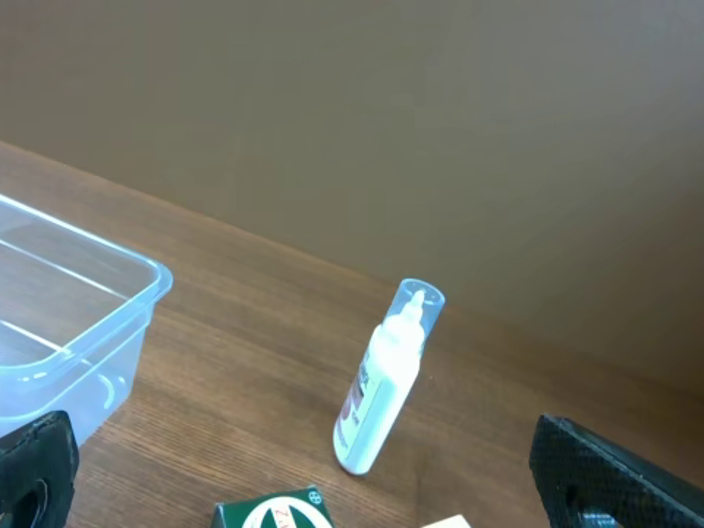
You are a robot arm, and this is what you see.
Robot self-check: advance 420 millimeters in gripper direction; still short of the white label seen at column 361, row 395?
No
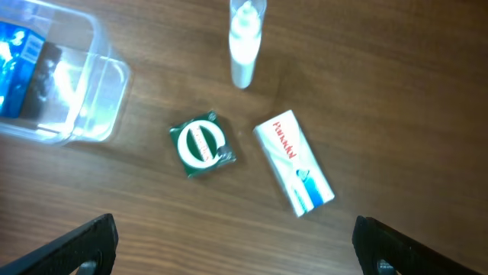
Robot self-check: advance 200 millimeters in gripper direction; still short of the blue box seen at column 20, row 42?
Yes
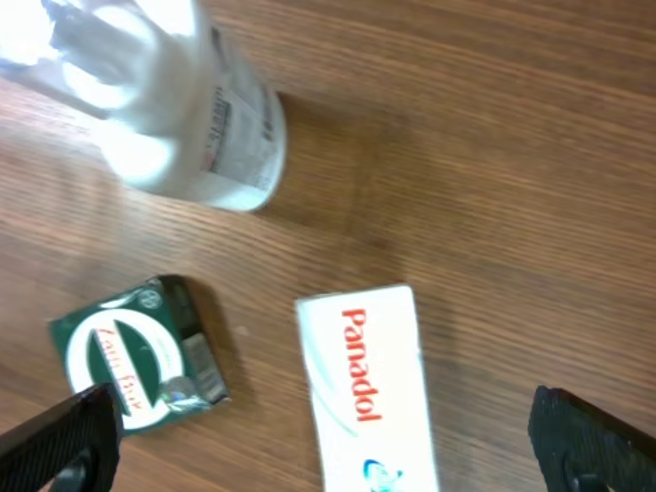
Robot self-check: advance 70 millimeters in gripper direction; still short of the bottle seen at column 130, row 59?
No
